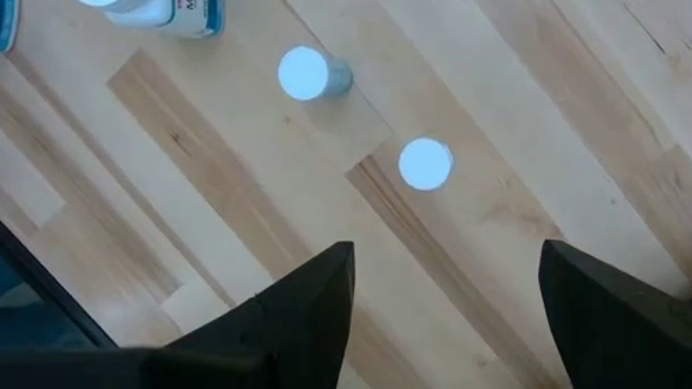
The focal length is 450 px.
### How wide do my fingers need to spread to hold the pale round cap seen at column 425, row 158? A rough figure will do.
Around 26 mm

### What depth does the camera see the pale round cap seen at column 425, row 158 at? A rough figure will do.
Around 227 mm

